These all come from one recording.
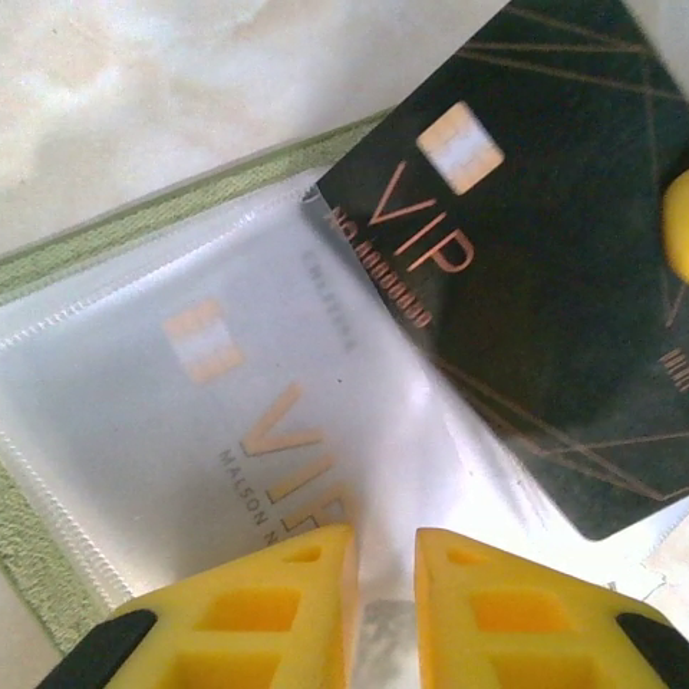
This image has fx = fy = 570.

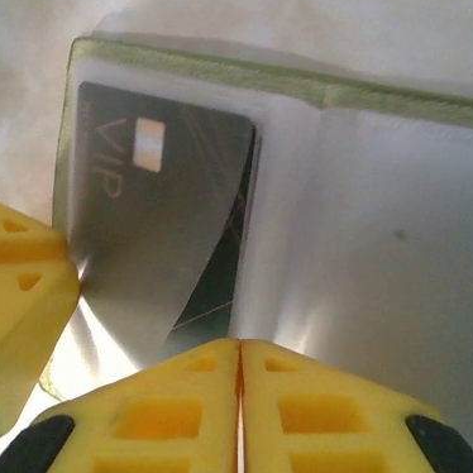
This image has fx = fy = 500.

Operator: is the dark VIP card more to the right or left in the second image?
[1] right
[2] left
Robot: 2
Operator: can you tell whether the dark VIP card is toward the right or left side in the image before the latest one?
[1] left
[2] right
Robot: 2
